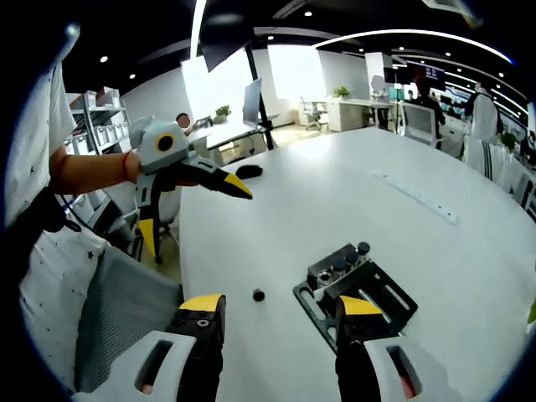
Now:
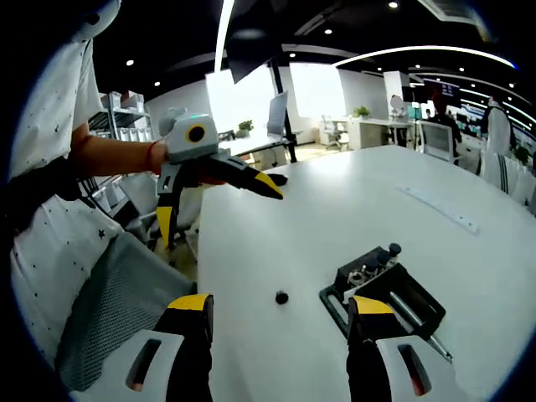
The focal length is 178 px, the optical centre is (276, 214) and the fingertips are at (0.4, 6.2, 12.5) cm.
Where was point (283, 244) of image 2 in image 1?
[261, 240]
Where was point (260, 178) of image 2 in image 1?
[229, 180]
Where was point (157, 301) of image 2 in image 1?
[151, 309]
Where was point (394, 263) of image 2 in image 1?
[364, 261]
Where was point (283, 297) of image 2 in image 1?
[260, 295]
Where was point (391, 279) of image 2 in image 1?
[360, 277]
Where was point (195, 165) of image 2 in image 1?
[169, 171]
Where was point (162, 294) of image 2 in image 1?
[153, 301]
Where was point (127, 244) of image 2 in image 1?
[115, 259]
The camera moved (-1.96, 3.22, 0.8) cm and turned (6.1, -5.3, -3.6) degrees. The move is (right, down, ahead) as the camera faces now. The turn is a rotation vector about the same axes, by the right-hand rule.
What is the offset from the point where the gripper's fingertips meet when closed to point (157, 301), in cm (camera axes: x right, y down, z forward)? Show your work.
Match in image 1: (151, 309)
Lens distortion: too large to triangulate
Depth ~ 19.7 cm
Right of the camera ~ -17.5 cm
Down from the camera ~ 12.9 cm
From the fingertips = (right, down, depth) - fingertips = (-17.5, 12.9, 19.7) - (0.4, 6.2, 12.5) = (-17.9, 6.7, 7.2) cm
If I closed now, would that point be between the fingertips? no
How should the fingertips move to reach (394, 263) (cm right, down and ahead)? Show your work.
Match in image 1: (364, 261)
Lens distortion: too large to triangulate
Depth ~ 19.4 cm
Right of the camera ~ 15.8 cm
Down from the camera ~ 6.5 cm
From the fingertips = (right, down, depth) - fingertips = (15.8, 6.5, 19.4) - (0.4, 6.2, 12.5) = (15.4, 0.3, 6.9) cm
If I closed now, would that point be between the fingertips? no
